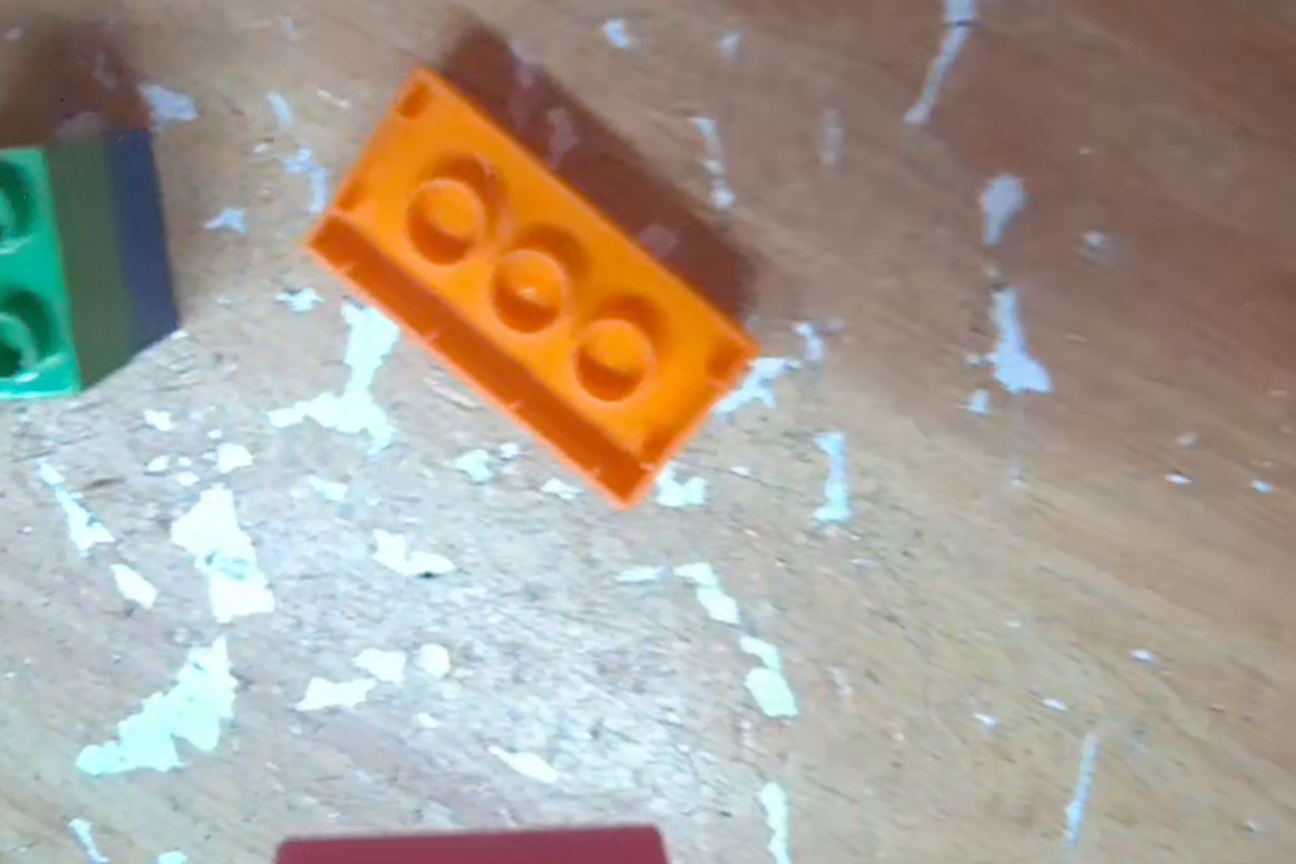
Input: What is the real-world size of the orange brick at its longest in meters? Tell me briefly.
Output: It's about 0.065 meters long.
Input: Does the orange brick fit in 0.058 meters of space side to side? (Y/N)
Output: Y
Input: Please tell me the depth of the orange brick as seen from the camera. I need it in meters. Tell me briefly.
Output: The orange brick sits about 0.179 meters away.
